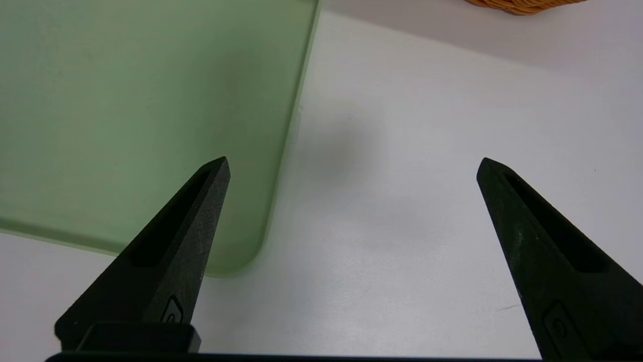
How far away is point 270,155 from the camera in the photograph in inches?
10.02

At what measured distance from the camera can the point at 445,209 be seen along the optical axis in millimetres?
259

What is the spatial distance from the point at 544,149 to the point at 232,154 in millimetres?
255

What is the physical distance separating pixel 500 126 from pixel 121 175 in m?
0.303

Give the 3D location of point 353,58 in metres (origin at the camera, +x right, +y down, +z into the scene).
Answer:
(0.024, -0.102, 0.266)

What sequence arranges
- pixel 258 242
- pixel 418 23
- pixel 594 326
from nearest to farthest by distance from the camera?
pixel 594 326 < pixel 258 242 < pixel 418 23

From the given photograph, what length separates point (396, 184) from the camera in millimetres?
259

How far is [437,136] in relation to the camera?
264 mm

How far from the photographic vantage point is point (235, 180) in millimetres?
251

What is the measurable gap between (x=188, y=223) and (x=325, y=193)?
17.5 centimetres

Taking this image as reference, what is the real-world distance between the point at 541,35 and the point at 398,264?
231 mm

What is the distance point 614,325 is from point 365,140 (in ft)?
0.690

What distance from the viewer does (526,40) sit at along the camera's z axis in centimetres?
27.7

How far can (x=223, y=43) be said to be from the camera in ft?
0.852

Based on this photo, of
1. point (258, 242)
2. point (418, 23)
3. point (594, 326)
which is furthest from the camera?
point (418, 23)

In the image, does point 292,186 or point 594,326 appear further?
point 292,186

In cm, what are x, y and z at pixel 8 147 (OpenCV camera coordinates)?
(-23.7, -2.7, 24.3)

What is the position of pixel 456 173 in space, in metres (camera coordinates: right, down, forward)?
(0.107, -0.008, 0.262)

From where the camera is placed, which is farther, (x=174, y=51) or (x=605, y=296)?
(x=174, y=51)

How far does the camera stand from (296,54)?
26.3 cm

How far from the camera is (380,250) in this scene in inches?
9.98

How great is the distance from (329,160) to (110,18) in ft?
0.680
